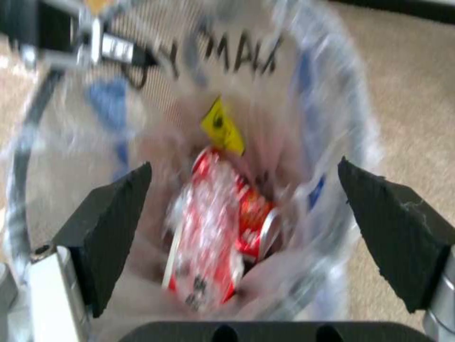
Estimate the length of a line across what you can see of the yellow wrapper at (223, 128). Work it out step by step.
Physical size ~ 3.3 cm
Endpoints: (209, 137), (234, 123)
Apparent size = sqrt((234 - 209)**2 + (137 - 123)**2) = 29 px
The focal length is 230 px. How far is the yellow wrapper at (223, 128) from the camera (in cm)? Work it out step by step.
Depth = focal length * physical size / apparent size = 230 * 3.3 / 29 = 26.2 cm
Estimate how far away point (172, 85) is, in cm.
24.8
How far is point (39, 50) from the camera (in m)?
0.151
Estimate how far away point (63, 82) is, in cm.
18.9
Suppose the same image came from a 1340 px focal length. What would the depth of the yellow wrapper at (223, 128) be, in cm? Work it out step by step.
Depth = focal length * physical size / apparent size = 1340 * 3.3 / 29 = 152.5 cm
